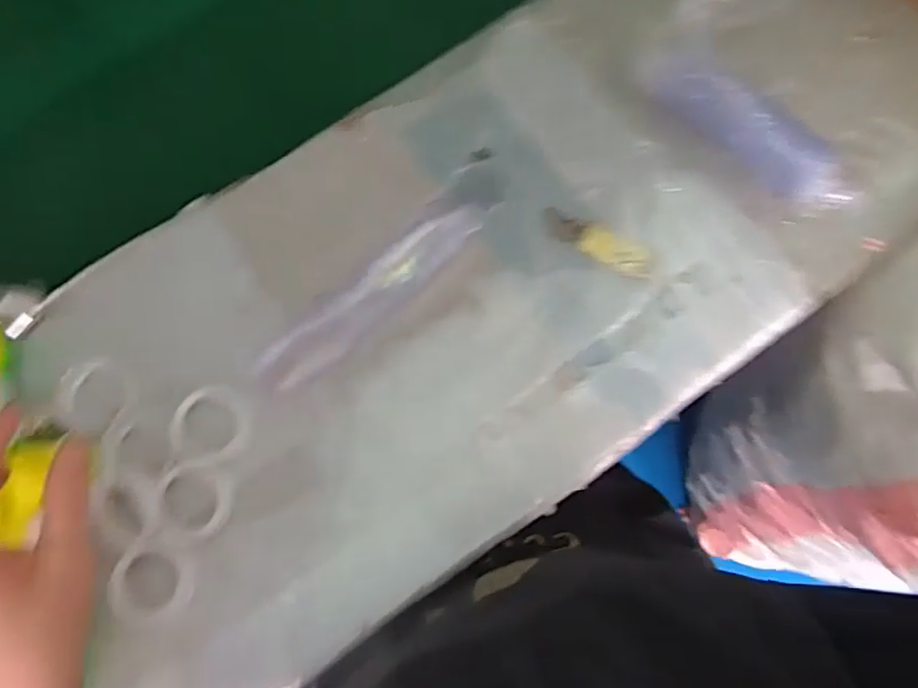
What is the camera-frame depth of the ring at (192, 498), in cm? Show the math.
Edges: (157, 501), (234, 501)
Actual size across the line of sight ≈ 5.3 cm
Size in the image = 234 − 157 = 77 px
Focal length ≈ 620 px
Distance = focal length × actual size ÷ size in the image = 620 × 5.3 ÷ 77 = 42.7 cm
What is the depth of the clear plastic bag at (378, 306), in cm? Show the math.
Edges: (266, 388), (479, 208)
Actual size across the line of sight ≈ 21.3 cm
Size in the image = √((479 − 266)² + (388 − 208)²) = 279 px
Distance = focal length × actual size ÷ size in the image = 620 × 21.3 ÷ 279 = 47.3 cm
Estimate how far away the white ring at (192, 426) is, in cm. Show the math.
Edges: (169, 426), (251, 426)
Actual size across the line of sight ≈ 5.9 cm
Size in the image = 251 − 169 = 82 px
Distance = focal length × actual size ÷ size in the image = 620 × 5.9 ÷ 82 = 44.6 cm
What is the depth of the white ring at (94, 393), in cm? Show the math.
Edges: (95, 359), (95, 436)
Actual size across the line of sight ≈ 5.6 cm
Size in the image = 436 − 359 = 77 px
Distance = focal length × actual size ÷ size in the image = 620 × 5.6 ÷ 77 = 45.1 cm
